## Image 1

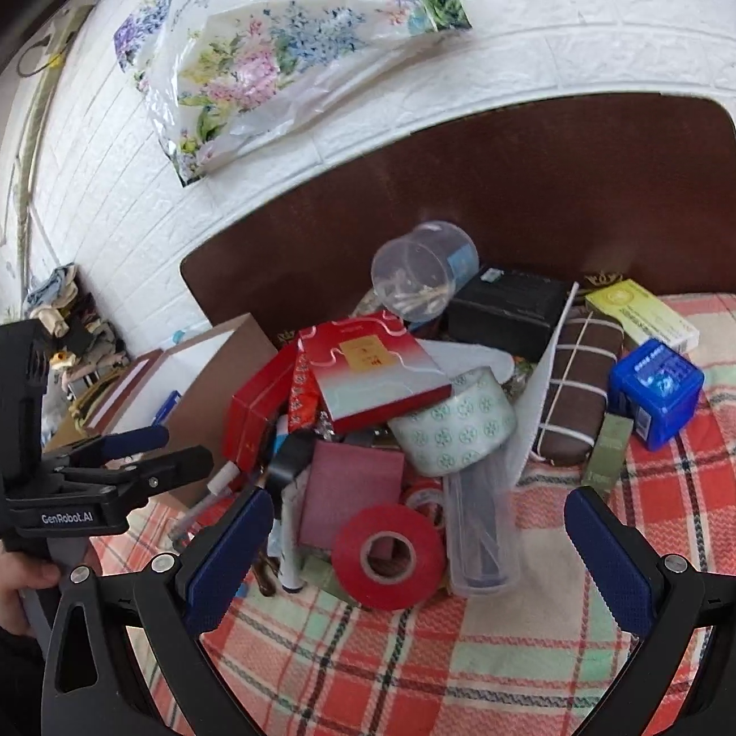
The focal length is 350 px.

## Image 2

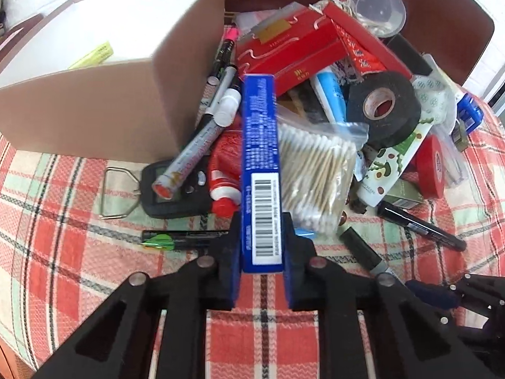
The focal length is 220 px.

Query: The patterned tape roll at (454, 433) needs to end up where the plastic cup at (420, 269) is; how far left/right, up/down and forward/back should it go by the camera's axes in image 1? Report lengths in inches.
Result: Left 0.9 in / up 5.7 in / forward 4.1 in.
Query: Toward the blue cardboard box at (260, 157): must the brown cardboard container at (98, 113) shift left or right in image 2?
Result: Right.
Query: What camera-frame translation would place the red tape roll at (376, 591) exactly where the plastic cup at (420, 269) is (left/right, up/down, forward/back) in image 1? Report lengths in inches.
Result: Right 1.1 in / up 9.7 in / forward 5.3 in.
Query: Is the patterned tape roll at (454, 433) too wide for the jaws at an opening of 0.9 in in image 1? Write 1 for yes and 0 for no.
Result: 1
